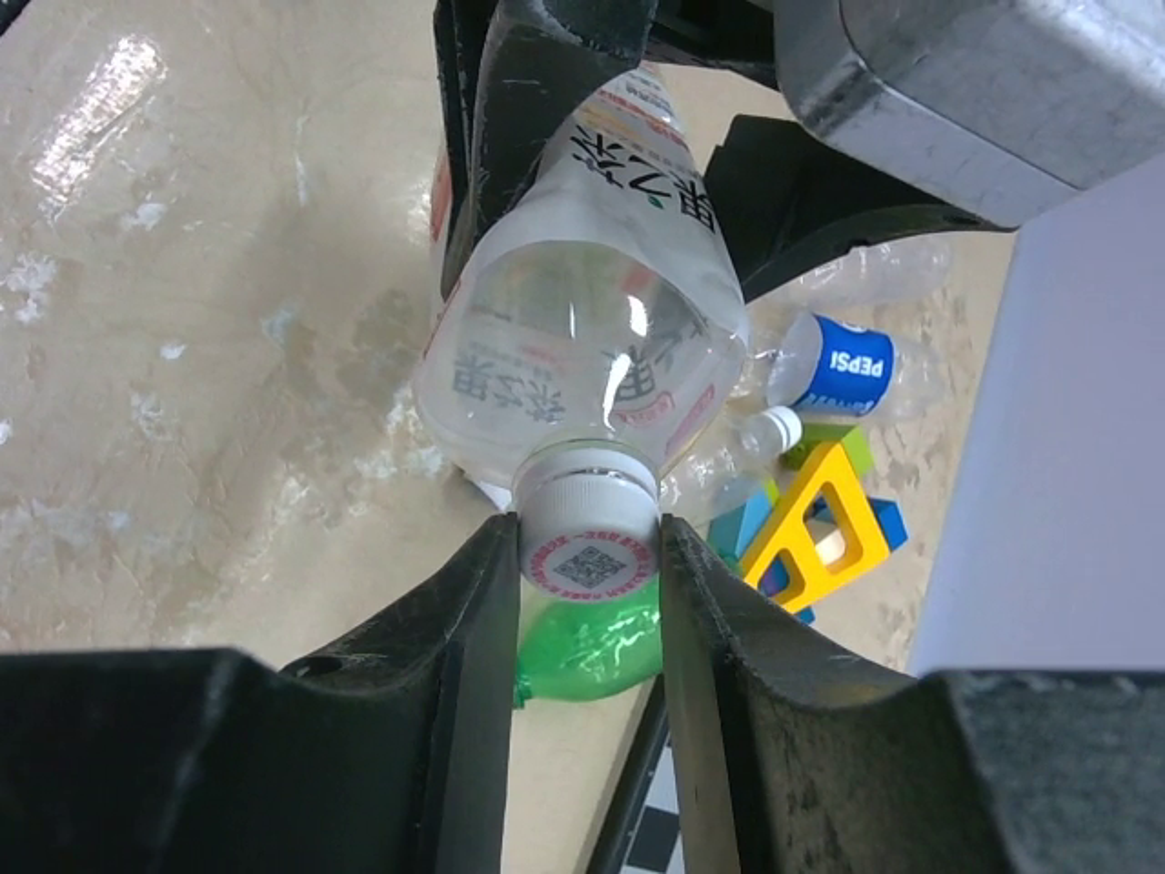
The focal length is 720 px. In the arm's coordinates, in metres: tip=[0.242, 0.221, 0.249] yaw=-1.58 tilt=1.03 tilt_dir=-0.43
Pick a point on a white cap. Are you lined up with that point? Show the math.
White cap: at (588, 505)
Where the gripper would land, going straight down: (590, 534)
Error right in the image ≈ -0.006 m
Error up in the image ≈ 0.007 m
Image right, in the arm's axes = (cos(yaw), sin(yaw)) = (cos(-1.58), sin(-1.58)) = (-0.009, -1.000)
Image up, in the arm's axes = (-sin(yaw), cos(yaw)) = (1.000, -0.009)
Move = error right * image right + error up * image up = -0.006 * (-0.009, -1.000) + 0.007 * (1.000, -0.009) = (0.007, 0.006) m
Goal = tip + move = (0.242, 0.221) + (0.007, 0.006) = (0.249, 0.227) m
Length of the move = sqrt(0.007^2 + 0.006^2) = 0.009 m
Lined up (within 0.02 m)? 0.009 < 0.02, so yes
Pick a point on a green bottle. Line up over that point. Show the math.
Green bottle: at (585, 650)
Where the gripper would land, going straight down: (590, 534)
Error right in the image ≈ 0.125 m
Error up in the image ≈ -0.084 m
Image right, in the arm's axes = (cos(yaw), sin(yaw)) = (cos(-1.58), sin(-1.58)) = (-0.009, -1.000)
Image up, in the arm's axes = (-sin(yaw), cos(yaw)) = (1.000, -0.009)
Move = error right * image right + error up * image up = 0.125 * (-0.009, -1.000) + (-0.084) * (1.000, -0.009) = (-0.085, -0.124) m
Goal = tip + move = (0.242, 0.221) + (-0.085, -0.124) = (0.157, 0.097) m
Length of the move = sqrt((-0.085)^2 + (-0.124)^2) = 0.150 m
Lined up to begin with (within 0.02 m)? 0.150 >= 0.02, so no
